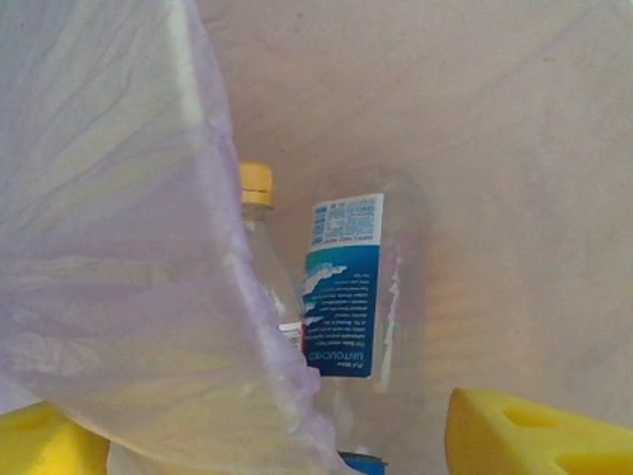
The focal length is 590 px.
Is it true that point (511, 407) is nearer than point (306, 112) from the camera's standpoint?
Yes

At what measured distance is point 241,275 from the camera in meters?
0.068

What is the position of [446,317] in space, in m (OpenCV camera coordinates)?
(0.064, 0.039, 0.303)

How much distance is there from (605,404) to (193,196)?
0.241m

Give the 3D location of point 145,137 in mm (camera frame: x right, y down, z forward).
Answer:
(-21, -12, 70)

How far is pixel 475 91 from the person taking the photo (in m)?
0.284

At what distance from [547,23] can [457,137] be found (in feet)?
0.218

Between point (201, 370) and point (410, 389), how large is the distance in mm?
246

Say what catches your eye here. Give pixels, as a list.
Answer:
- blue-labelled bottle (347,282)

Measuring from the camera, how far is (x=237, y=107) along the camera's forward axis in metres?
0.300

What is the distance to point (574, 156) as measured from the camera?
0.274m

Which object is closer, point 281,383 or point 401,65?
point 281,383

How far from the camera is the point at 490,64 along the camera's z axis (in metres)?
0.275

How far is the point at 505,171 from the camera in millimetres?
291

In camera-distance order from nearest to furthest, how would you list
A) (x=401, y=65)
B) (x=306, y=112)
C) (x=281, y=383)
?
(x=281, y=383)
(x=401, y=65)
(x=306, y=112)

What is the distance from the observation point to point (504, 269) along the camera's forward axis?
29.4 cm

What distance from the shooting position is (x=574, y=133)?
27.2cm
